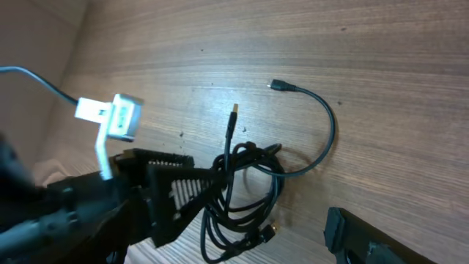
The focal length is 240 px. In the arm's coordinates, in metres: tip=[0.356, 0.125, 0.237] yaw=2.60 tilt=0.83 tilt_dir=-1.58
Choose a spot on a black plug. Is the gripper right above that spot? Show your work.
Black plug: pixel (279, 85)
Spot straight below the gripper: (327, 201)
Offset right in the image: about -0.054 m
Offset up in the image: about 0.173 m
Image right, in the arm's axes = (cos(yaw), sin(yaw)) = (cos(2.60), sin(2.60)) = (-0.857, 0.516)
Image up, in the arm's axes = (-sin(yaw), cos(yaw)) = (-0.516, -0.857)
Move = offset right * image right + offset up * image up = -0.054 * (-0.857, 0.516) + 0.173 * (-0.516, -0.857) = (-0.043, -0.176) m
Target = tip + move = (0.356, 0.125) + (-0.043, -0.176) = (0.313, -0.051) m
Distance to move = sqrt((-0.043)^2 + (-0.176)^2) = 0.181 m
Lined up (within 0.02 m)? 0.181 >= 0.02, so no
